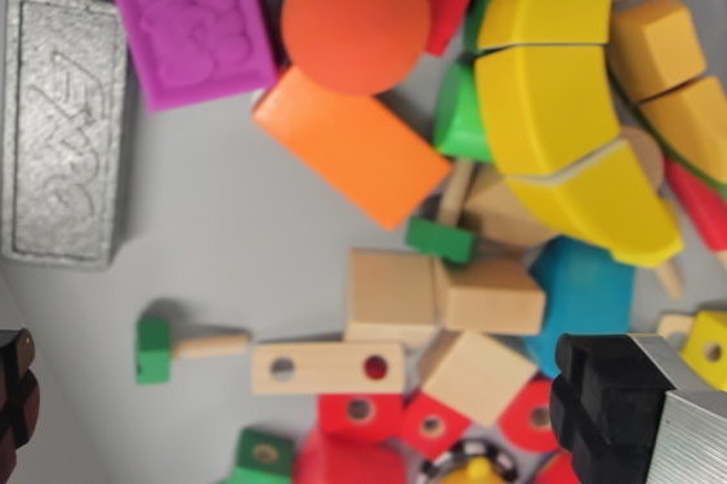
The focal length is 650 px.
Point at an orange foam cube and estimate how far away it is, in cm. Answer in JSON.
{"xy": [347, 137], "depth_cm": 30.5}
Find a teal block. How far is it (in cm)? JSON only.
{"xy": [588, 287], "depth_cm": 32.5}
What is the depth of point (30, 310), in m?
0.332
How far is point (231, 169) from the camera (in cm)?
32.8
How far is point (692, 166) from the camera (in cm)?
29.0
